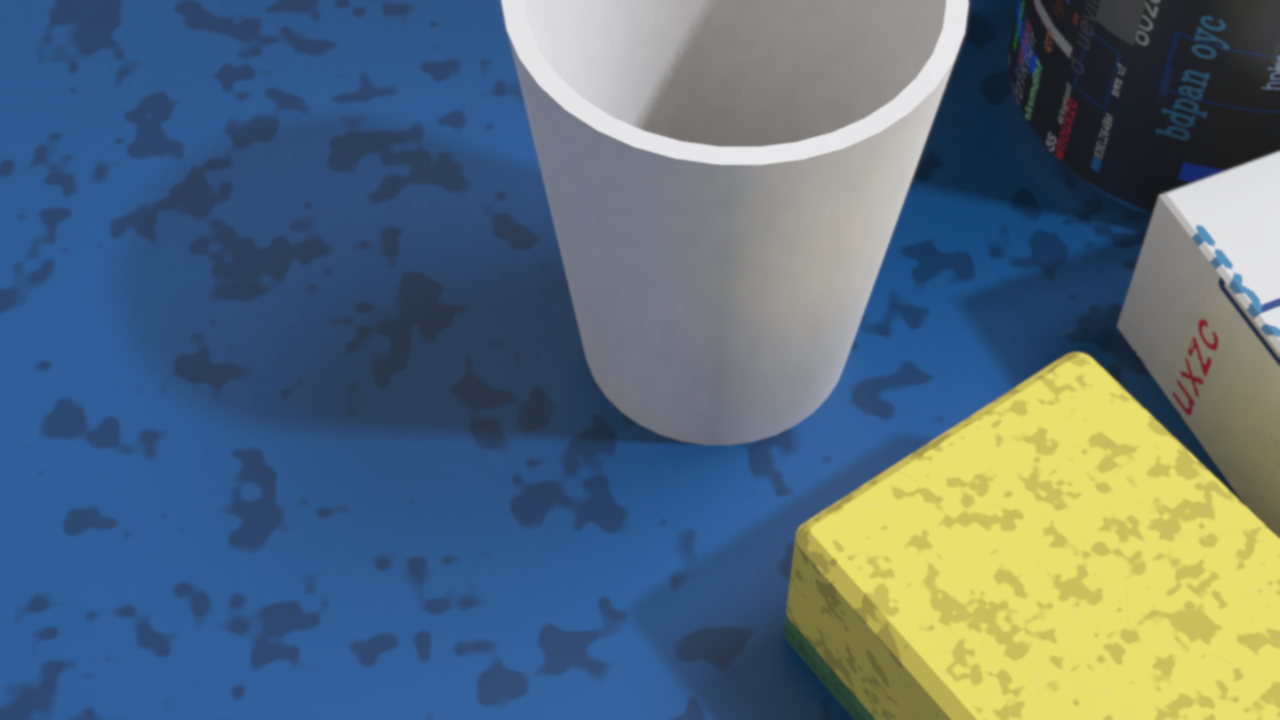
Please compare the cup at pixel (727, 236) and point (109, 124) and say which is nearer to the camera.
The cup at pixel (727, 236)
Tell me how far it is between the cup at pixel (727, 236) and point (863, 84).
2.0 inches
What is the depth value of point (140, 258)?
14.5 inches
How far into the scene is point (910, 403), counting from the camera?
13.8 inches
distance from camera to point (796, 355)?
12.8 inches
In this picture, how far from the camera is point (980, 666)?
11.3 inches
